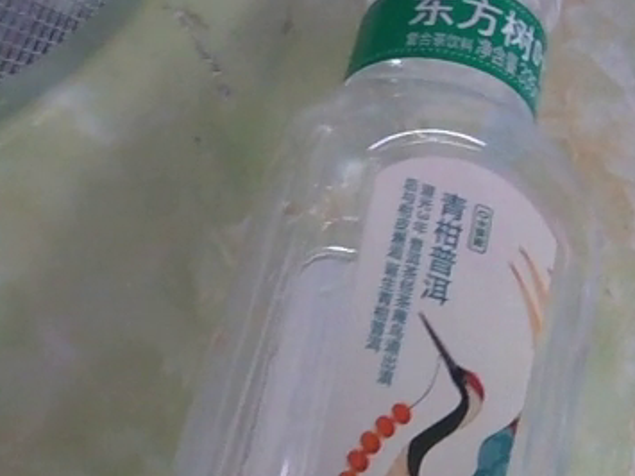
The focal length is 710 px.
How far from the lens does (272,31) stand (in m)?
0.18

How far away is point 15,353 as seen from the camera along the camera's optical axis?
5.50 inches

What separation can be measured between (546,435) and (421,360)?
2.3 cm

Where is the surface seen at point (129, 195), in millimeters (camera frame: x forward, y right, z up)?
(156, -42, 9)

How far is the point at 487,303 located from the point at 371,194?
2.4 centimetres

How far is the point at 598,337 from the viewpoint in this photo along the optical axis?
18.0cm

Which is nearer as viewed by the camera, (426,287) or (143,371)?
(426,287)

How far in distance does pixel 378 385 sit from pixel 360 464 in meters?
0.01

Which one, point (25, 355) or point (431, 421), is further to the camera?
point (25, 355)

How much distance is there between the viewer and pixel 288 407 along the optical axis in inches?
3.89

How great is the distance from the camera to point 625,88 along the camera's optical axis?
0.676 feet

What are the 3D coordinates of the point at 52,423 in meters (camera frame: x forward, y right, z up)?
(0.138, -0.054, -0.038)

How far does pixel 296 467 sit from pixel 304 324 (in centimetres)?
2.1

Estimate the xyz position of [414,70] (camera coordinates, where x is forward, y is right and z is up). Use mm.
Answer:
(127, 17, 29)

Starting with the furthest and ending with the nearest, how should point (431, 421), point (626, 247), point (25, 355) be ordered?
1. point (626, 247)
2. point (25, 355)
3. point (431, 421)

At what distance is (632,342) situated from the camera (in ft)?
0.60

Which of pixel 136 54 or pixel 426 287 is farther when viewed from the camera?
pixel 136 54

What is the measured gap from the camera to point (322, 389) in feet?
0.32

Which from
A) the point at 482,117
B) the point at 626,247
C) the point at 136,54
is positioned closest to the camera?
the point at 482,117

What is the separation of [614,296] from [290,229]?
0.11 metres

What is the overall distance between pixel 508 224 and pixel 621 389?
0.300 ft

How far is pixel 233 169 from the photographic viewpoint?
0.17 meters

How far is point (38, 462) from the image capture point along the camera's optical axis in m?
0.14
